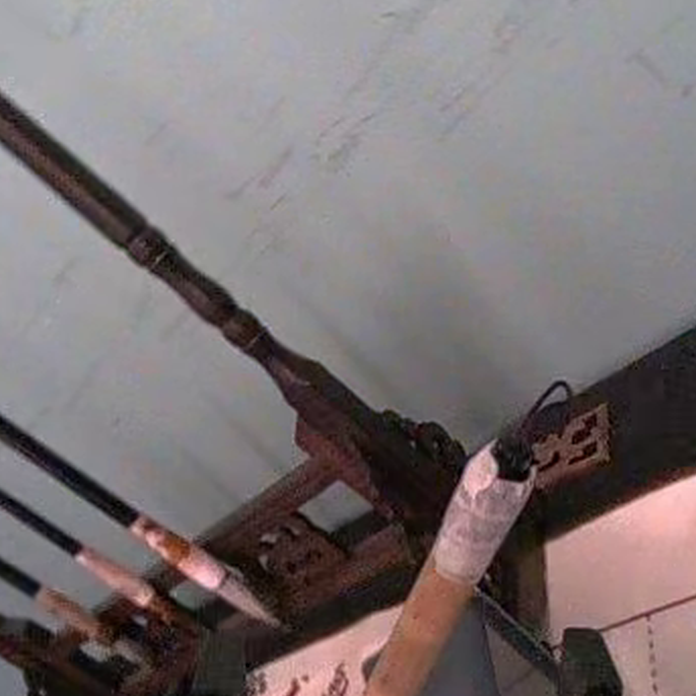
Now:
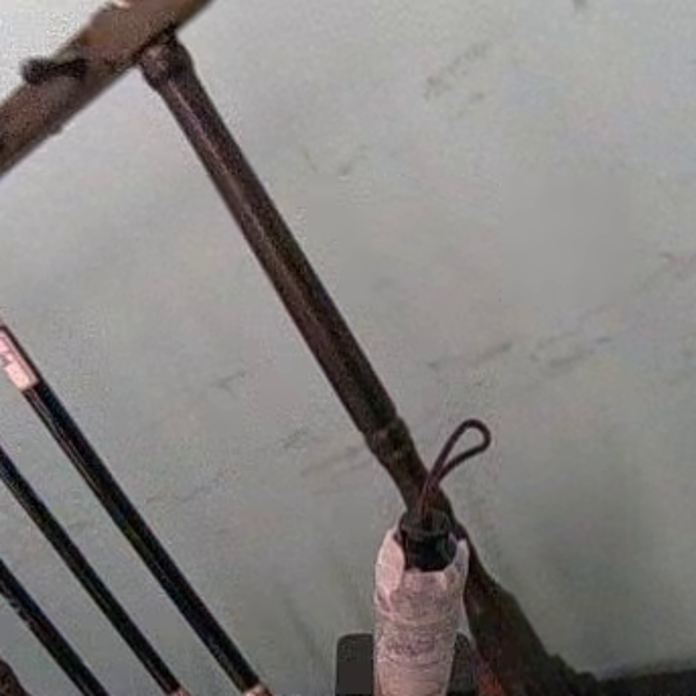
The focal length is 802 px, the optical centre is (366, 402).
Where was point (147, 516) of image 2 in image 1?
[48, 428]
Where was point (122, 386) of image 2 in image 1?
out of view
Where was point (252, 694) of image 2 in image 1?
[138, 527]
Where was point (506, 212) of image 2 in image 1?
[235, 18]
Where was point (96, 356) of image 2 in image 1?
out of view
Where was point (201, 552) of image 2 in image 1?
[109, 446]
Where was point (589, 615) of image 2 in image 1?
[457, 387]
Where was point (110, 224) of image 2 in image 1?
out of view
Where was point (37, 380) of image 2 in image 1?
out of view
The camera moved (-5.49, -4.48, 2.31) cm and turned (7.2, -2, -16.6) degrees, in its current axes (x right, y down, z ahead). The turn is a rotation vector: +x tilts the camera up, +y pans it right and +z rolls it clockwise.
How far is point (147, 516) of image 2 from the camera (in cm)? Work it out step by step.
Same point in image 1: (48, 428)
Lens distortion: small
With the camera's turn undone = (48, 428) rotated by (-7.2, 2, 16.6) degrees = (70, 440)
Shift in x = 70 − 147 = -77 px
Pixels from centre = 70 − 366 = -296 px
Depth = (focal length × move right − pixels from centre × move ahead) / shift = (802 × (-5.49) − (-296) × 2.31) / (-77) = (-4402.98 − (-683.76)) / (-77) = -3719.22 / (-77) = 48.3 cm
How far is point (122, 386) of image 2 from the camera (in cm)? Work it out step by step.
Same point in image 1: out of view, so can't triangulate
Depth ≈ 43.3 cm
